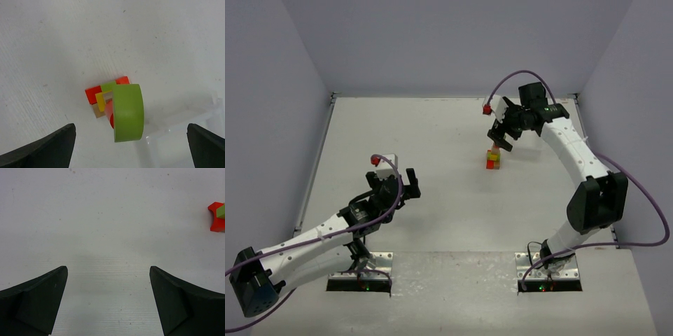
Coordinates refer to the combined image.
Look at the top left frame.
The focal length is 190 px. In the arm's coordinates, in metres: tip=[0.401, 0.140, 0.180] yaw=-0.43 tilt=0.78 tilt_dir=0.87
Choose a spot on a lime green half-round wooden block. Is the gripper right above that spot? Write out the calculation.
Lime green half-round wooden block: at (128, 112)
Where the gripper would land: (130, 120)
Offset right in the image ≈ -0.001 m
Offset up in the image ≈ 0.007 m
Image right, in the arm's axes = (cos(yaw), sin(yaw)) = (cos(-0.43), sin(-0.43)) = (0.909, -0.417)
Image up, in the arm's axes = (-sin(yaw), cos(yaw)) = (0.417, 0.909)
Move = offset right · image right + offset up · image up = -0.001 · (0.909, -0.417) + 0.007 · (0.417, 0.909) = (0.002, 0.007) m
New position = tip + move = (0.401, 0.140) + (0.002, 0.007) = (0.403, 0.147) m
Distance to move = √(0.002² + 0.007²) = 0.007 m
Lined up (within 0.02 m)? 0.007 < 0.02, so yes
